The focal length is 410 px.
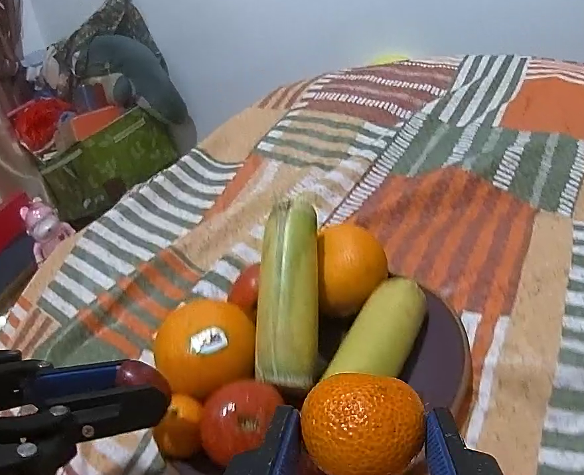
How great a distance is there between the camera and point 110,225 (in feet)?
1.513

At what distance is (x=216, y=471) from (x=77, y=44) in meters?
1.796

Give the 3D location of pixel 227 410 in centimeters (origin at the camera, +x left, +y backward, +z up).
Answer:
(3.2, -17.7, -7.8)

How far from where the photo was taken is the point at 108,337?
1.096 ft

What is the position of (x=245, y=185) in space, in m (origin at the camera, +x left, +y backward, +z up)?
(0.057, -0.499, 0.064)

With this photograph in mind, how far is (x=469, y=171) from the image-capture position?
36.1 cm

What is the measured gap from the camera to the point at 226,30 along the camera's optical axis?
139.5cm

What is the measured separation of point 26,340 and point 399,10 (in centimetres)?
127.6

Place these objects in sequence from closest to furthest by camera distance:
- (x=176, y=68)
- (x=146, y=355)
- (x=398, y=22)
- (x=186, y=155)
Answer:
(x=146, y=355) < (x=186, y=155) < (x=398, y=22) < (x=176, y=68)

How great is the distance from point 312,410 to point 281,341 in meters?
0.102

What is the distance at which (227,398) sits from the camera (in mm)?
182

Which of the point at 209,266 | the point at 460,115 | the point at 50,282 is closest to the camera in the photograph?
the point at 209,266

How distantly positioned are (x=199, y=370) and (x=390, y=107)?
44.4 centimetres

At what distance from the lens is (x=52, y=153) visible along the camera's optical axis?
1.438 m

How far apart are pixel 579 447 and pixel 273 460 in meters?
0.167

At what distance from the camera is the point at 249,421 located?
0.566 ft

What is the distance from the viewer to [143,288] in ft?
1.222

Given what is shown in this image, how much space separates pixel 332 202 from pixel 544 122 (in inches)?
11.16

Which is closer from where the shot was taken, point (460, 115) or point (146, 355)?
point (146, 355)

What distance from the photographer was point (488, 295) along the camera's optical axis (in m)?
0.240

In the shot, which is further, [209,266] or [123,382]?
[209,266]

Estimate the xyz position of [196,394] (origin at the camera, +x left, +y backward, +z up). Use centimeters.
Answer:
(5.5, -21.0, -8.3)

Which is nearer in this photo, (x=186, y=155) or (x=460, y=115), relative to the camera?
(x=460, y=115)
